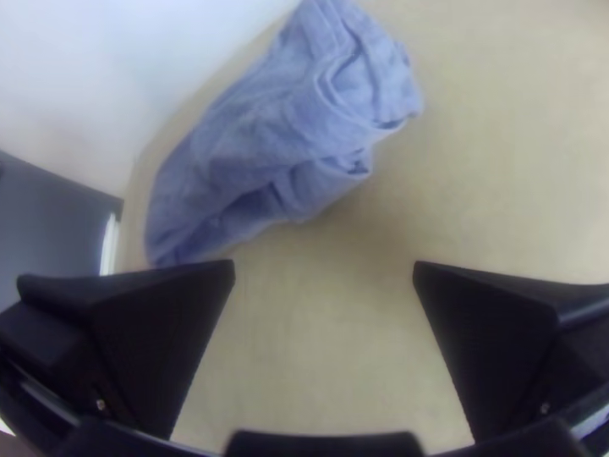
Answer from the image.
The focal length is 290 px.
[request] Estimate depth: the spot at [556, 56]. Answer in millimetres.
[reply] About 88 millimetres from the camera.
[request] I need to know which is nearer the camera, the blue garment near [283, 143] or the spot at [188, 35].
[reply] Closer: the blue garment near [283, 143]
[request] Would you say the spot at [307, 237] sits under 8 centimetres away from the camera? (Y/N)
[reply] N
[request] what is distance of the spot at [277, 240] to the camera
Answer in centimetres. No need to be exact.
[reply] About 21 centimetres.
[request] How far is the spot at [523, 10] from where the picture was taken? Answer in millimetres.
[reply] Its depth is about 100 millimetres.
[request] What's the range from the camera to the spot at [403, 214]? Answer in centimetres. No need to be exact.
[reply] The depth is 14 centimetres.
